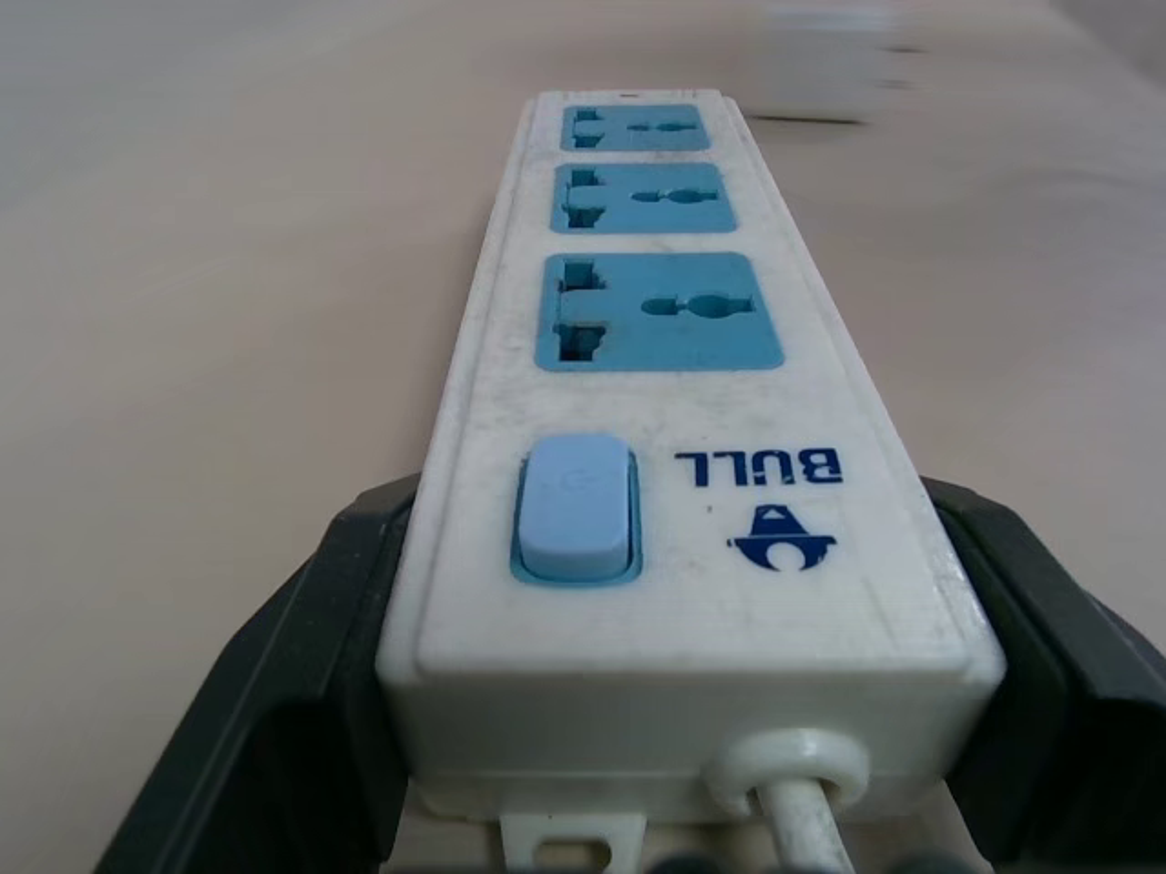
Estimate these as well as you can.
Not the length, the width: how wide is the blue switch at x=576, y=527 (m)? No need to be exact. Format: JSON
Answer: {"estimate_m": 0.01}
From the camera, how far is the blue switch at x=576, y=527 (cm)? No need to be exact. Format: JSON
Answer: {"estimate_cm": 7}
